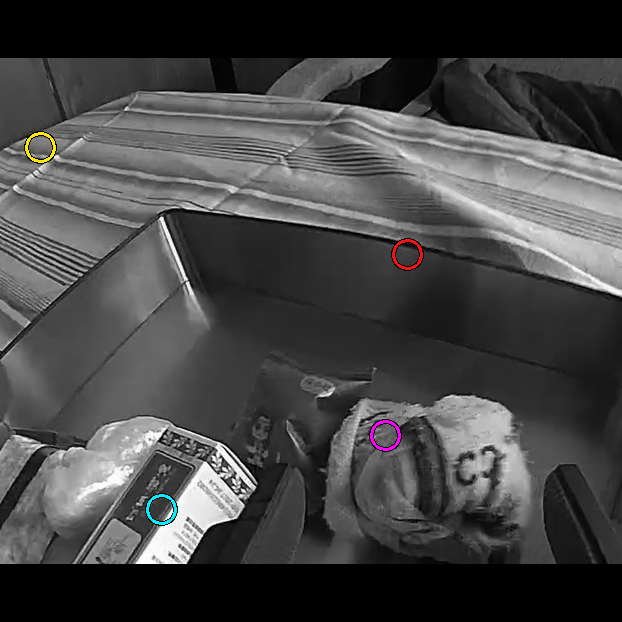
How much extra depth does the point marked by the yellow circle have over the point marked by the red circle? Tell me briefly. Around 15.5 inches deeper.
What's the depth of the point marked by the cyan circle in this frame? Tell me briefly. Looks like 6.8 inches.
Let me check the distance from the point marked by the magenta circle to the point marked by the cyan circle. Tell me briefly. Around 3.2 inches.
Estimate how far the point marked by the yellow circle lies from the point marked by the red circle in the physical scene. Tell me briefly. Approximately 23.5 inches.
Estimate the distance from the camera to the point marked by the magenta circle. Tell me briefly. Around 6.7 inches.
